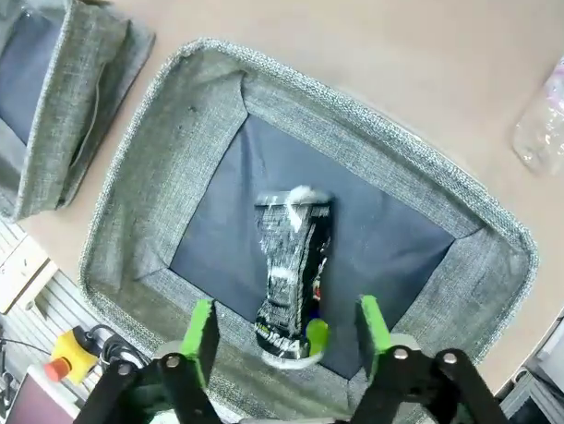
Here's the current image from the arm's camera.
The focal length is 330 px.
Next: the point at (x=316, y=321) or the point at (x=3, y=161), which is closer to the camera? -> point at (x=316, y=321)
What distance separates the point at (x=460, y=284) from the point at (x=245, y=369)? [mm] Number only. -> 194
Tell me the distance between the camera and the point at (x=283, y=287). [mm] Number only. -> 241
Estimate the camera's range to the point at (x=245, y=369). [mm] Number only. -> 265
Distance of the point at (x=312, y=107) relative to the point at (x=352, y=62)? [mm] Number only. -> 56
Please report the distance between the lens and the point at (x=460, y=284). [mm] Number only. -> 238
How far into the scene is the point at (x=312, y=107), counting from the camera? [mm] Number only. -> 248
